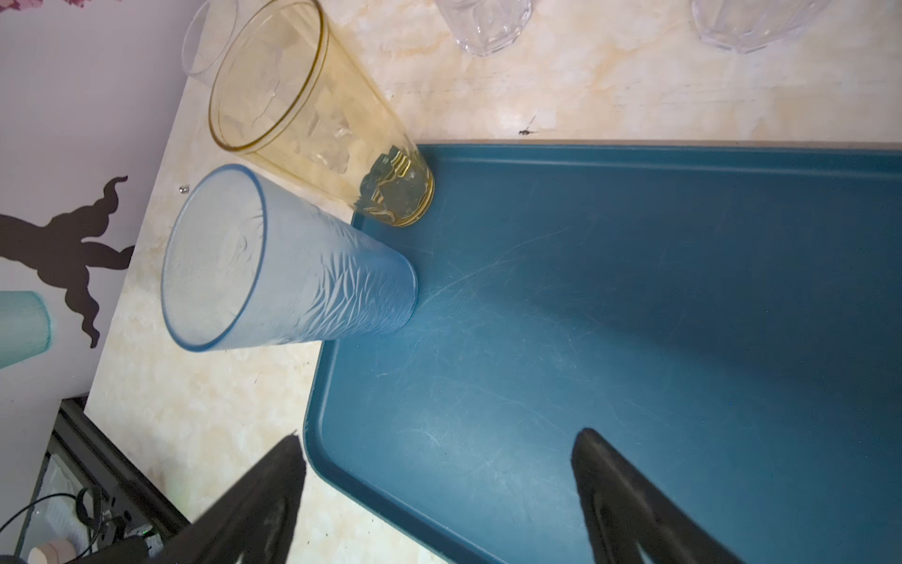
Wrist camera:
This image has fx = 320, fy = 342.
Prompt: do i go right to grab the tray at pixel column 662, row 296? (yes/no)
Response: yes

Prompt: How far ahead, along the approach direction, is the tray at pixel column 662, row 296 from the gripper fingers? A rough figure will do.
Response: 11 centimetres

